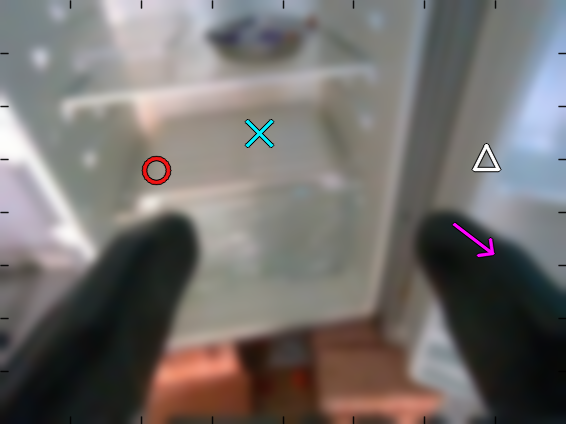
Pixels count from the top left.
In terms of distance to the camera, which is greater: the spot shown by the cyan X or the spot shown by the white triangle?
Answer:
The spot shown by the cyan X
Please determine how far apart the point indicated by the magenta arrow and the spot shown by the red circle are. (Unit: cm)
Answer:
55.9 centimetres
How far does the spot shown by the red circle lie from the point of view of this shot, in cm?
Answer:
57.0 centimetres
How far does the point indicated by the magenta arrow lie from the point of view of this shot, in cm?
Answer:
7.3 centimetres
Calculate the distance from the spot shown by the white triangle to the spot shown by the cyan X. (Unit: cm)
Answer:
42.2 centimetres
